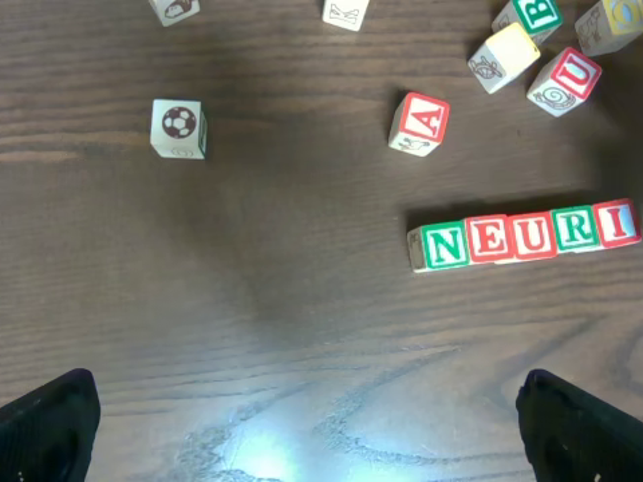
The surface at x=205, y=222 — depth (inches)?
11.8 in
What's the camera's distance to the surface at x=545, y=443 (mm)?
84 mm
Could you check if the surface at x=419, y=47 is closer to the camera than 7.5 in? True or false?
False
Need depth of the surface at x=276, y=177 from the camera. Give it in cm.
31.0 cm
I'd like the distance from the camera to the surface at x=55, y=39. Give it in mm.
303 mm
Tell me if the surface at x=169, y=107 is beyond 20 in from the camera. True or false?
False
